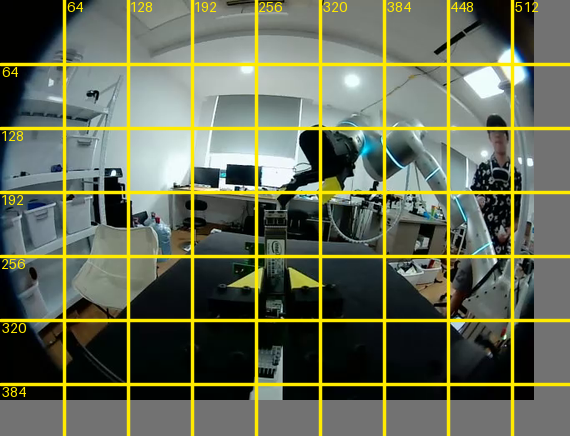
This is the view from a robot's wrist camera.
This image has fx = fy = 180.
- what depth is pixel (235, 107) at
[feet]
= 9.7
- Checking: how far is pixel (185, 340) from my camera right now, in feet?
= 0.6
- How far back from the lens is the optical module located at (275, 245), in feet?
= 0.4
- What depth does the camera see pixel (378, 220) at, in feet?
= 6.8
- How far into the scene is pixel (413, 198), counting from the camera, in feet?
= 7.6
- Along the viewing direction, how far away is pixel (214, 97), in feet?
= 9.7
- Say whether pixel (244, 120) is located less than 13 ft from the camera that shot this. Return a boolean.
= true
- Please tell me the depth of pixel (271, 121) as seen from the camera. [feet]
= 9.6
